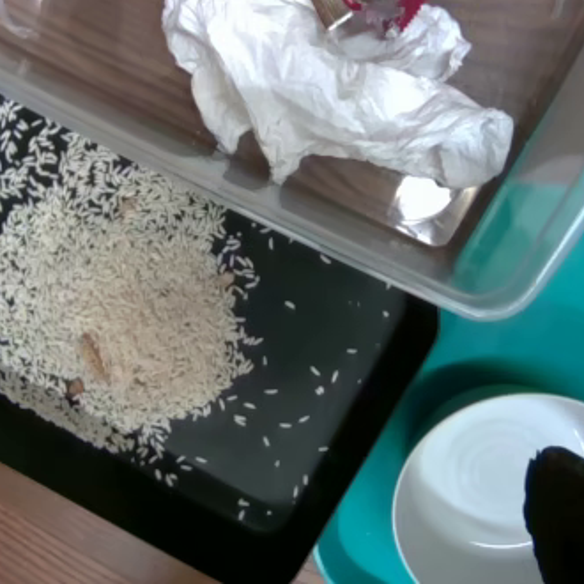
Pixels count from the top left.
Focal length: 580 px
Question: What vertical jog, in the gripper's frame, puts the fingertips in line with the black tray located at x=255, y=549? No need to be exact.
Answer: Down by 211mm.

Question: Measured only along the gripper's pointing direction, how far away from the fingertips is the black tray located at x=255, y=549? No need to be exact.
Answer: About 148mm.

